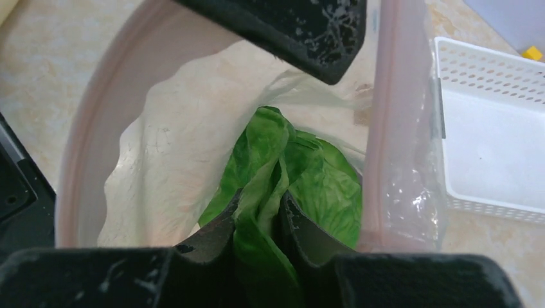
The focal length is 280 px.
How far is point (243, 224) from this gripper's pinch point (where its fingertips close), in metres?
0.06

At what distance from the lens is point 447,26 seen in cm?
48.4

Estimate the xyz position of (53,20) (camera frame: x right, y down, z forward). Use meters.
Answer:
(-0.281, -0.173, 0.352)

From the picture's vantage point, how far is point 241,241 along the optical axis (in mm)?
85

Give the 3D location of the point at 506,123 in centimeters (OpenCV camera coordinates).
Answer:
(37.0, -5.1, 43.5)

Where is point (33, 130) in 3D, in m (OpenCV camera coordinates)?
(-0.268, -0.028, 0.307)

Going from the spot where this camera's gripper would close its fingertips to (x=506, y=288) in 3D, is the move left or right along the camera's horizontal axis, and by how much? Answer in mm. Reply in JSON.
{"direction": "right", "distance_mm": 31}

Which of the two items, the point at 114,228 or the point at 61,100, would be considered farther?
the point at 61,100

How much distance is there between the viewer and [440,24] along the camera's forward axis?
1.581ft

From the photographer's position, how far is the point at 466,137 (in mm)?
411

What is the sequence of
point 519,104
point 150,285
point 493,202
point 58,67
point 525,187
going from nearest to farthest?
point 150,285, point 493,202, point 58,67, point 525,187, point 519,104

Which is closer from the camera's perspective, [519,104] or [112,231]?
[112,231]

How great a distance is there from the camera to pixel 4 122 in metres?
0.30

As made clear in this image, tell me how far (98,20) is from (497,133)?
600 millimetres

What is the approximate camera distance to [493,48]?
1.603ft

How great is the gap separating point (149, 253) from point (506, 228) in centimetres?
49.0

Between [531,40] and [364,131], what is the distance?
40.7 cm

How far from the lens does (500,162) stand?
0.41 m

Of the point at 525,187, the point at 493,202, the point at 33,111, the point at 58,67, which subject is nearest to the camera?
the point at 493,202

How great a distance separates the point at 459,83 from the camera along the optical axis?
41.8 centimetres

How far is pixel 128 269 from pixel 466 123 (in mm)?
503

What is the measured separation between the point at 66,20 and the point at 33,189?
222 millimetres

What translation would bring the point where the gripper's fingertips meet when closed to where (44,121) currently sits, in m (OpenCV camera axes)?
(-0.256, -0.060, 0.163)

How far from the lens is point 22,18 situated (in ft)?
1.13

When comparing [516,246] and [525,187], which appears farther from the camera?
[525,187]

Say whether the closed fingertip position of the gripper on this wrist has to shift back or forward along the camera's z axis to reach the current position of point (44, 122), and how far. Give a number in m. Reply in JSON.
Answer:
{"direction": "forward", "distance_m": 0.163}
